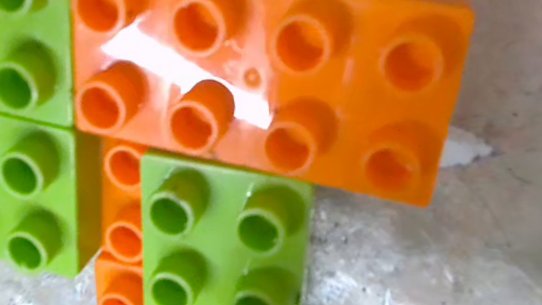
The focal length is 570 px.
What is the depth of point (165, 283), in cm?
11.1
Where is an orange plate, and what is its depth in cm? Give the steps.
Location: (296, 74)
Edges: (73, 27), (454, 104)
Size in pixels = sqrt((454 - 73)**2 + (104 - 27)**2) = 389 px
Actual size ~ 6.2 cm
Distance = focal length * actual size / size in pixels = 570 * 6.2 / 389 = 9.1 cm
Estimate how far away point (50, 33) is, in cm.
9.6
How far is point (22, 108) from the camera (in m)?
0.10
